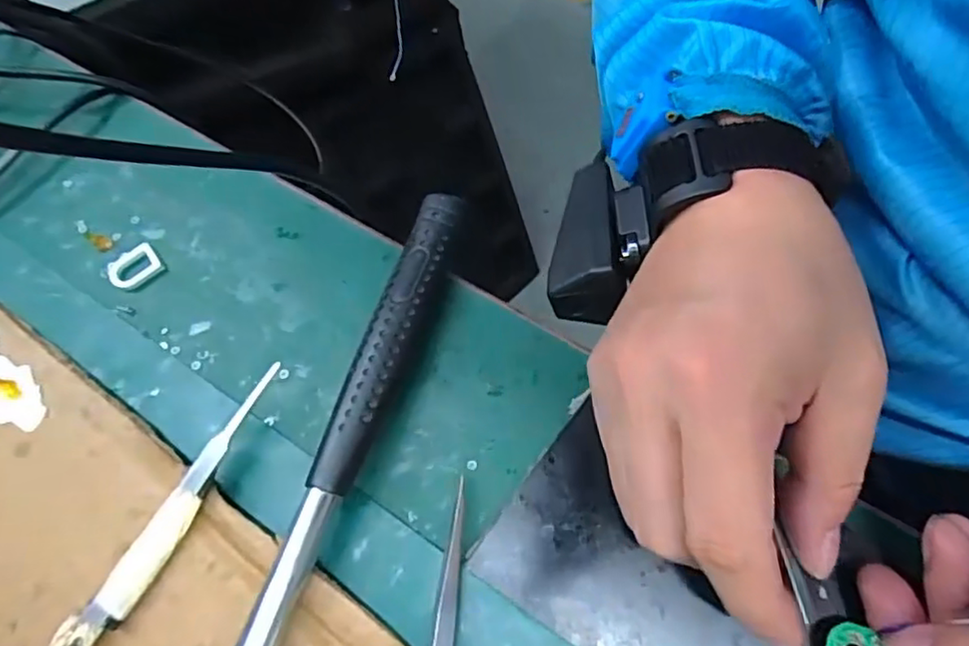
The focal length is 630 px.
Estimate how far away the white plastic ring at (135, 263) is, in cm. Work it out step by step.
Edges: (110, 284), (157, 254)
True span ≈ 2.5 cm
Apparent span = sqrt((157 - 110)^2 + (284 - 254)^2) = 56 px
Depth = focal length * true span / apparent span = 630 * 2.5 / 56 = 28.1 cm
